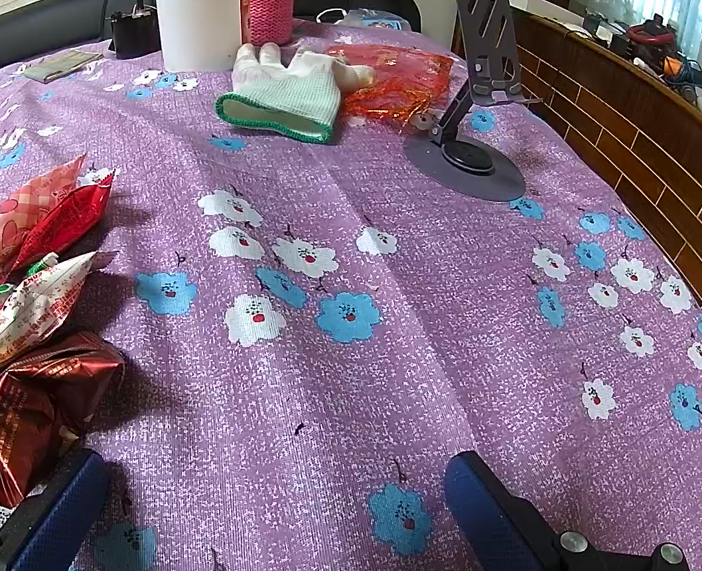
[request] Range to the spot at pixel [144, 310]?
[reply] 13.6 cm.
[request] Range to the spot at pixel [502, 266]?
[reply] 18.4 cm.
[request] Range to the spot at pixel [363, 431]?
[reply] 11.8 cm.
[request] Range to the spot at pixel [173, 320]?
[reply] 13.6 cm.
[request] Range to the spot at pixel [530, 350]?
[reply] 15.1 cm.
